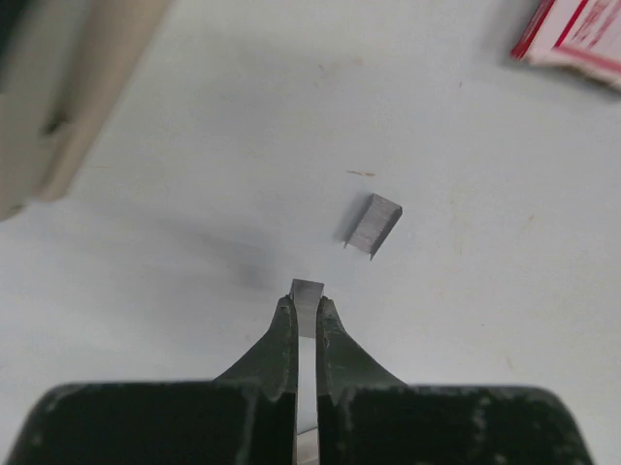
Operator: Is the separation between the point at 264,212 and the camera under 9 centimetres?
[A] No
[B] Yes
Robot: [A]
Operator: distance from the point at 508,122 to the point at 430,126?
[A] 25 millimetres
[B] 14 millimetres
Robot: [A]
